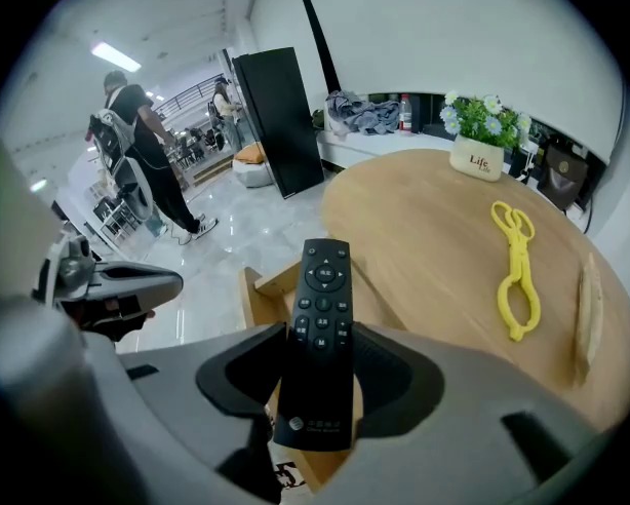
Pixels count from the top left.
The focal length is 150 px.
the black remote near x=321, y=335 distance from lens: 0.104 metres.
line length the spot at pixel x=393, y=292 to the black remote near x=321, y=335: 0.082 metres.
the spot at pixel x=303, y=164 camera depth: 1.110 metres.
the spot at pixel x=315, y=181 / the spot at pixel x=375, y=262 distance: 1.249 metres.
